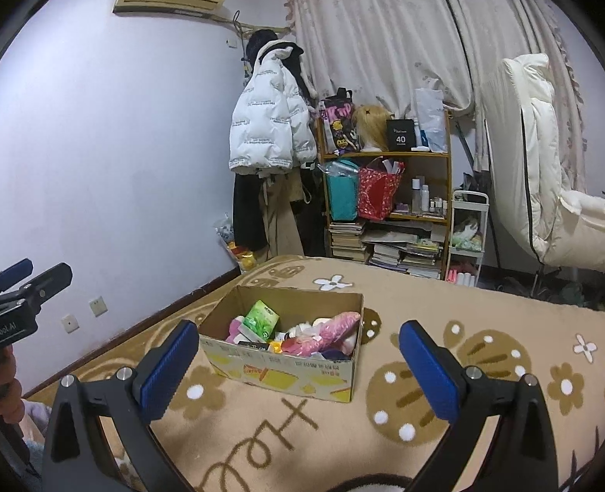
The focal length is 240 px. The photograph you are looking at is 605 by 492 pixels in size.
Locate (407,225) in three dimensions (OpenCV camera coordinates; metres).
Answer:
(0.566, -0.115, 1.208)

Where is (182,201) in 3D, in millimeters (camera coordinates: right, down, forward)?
(-683, -259, 1228)

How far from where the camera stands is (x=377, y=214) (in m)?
1.153

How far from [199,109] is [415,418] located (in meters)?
1.646

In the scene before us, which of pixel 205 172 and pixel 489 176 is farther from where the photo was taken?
pixel 205 172

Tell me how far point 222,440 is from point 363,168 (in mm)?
1190

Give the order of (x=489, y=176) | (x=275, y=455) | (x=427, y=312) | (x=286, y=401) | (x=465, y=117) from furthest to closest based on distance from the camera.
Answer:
(x=465, y=117), (x=489, y=176), (x=427, y=312), (x=286, y=401), (x=275, y=455)

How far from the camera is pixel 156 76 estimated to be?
91.7 cm

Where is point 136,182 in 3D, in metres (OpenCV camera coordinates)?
(-0.860, -0.337, 0.997)

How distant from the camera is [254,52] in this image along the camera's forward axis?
113.4cm

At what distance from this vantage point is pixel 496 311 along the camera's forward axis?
0.406m

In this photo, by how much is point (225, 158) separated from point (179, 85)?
22.97 inches

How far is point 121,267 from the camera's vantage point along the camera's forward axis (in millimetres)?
984

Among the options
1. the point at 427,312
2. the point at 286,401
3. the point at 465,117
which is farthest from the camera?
the point at 465,117

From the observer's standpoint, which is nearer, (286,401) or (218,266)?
(286,401)

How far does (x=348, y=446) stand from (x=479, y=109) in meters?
1.408

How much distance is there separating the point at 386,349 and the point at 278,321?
0.214 metres

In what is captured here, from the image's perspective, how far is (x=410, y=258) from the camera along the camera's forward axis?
1222 millimetres

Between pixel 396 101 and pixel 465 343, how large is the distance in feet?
4.012

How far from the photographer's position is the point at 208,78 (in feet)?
3.885

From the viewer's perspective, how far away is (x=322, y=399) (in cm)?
31.3

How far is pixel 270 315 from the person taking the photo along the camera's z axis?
0.426 metres

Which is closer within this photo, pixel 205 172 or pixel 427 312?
pixel 427 312
